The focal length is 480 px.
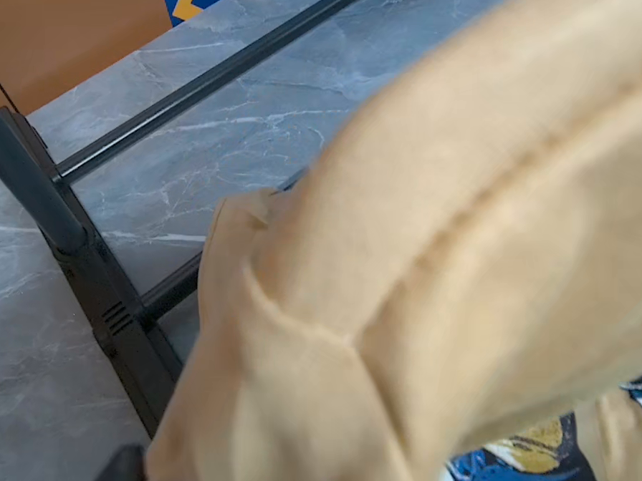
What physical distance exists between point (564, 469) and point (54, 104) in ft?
1.683

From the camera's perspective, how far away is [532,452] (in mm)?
196

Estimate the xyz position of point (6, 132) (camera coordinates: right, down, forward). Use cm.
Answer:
(-18.0, -5.8, 25.0)

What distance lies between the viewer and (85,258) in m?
0.330

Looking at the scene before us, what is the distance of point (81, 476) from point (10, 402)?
76 millimetres

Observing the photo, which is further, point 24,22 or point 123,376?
point 24,22

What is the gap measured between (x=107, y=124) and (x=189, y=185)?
12.7 centimetres

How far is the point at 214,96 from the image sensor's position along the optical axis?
467 mm

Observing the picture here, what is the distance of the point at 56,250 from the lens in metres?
0.332

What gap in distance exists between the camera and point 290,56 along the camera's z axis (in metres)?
0.493

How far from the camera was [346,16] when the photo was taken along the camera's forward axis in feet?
1.721

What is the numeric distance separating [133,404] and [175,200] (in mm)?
170

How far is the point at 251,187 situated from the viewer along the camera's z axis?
1.330 ft

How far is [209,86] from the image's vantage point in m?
0.442

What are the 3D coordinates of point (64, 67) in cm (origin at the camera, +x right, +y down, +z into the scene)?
(-28.3, -17.8, 48.2)

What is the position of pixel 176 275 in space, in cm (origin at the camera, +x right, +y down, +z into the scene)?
(-10.2, 2.2, 32.5)

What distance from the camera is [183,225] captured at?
1.273 feet

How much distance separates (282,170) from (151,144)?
13.2cm

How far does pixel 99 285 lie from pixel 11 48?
285 millimetres

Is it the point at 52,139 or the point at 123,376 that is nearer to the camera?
the point at 123,376
